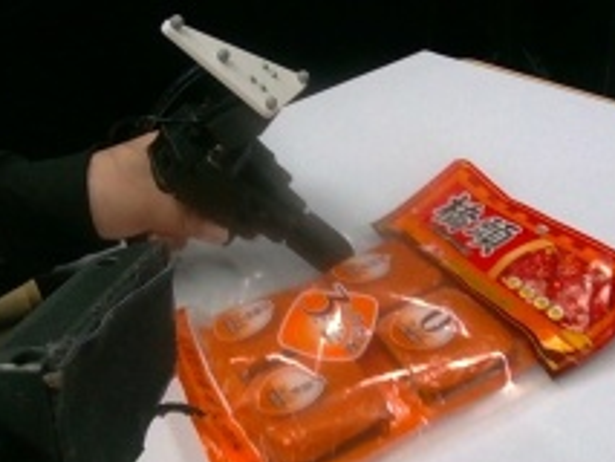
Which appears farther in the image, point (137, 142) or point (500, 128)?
point (500, 128)

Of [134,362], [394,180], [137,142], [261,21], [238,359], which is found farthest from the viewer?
[261,21]

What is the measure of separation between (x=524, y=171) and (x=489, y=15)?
4.034 feet

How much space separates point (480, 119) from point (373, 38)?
973 millimetres

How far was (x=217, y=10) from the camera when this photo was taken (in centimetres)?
123.5

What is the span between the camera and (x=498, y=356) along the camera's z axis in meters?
0.33

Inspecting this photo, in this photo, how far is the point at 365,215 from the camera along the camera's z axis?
1.575 feet

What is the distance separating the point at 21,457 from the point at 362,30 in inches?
58.27

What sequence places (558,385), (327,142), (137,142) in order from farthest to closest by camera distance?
(327,142), (137,142), (558,385)

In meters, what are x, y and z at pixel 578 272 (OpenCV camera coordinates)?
(0.155, 0.024, 0.347)

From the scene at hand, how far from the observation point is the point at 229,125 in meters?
0.35

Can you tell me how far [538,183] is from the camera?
18.64 inches

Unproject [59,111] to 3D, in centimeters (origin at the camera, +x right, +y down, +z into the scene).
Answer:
(-44.0, -21.3, 115.0)

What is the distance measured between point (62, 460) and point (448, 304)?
1.033 ft

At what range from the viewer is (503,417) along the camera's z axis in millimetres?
306

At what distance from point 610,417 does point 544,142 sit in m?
0.29

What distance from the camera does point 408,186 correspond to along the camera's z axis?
503 mm

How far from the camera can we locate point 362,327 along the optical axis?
355 millimetres

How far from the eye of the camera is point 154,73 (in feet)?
3.97

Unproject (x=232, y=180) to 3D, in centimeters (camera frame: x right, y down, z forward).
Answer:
(-4.3, -2.9, 36.6)

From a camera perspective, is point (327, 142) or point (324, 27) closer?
point (327, 142)

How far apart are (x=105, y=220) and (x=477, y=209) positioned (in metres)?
0.24

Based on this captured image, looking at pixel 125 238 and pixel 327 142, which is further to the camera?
pixel 327 142
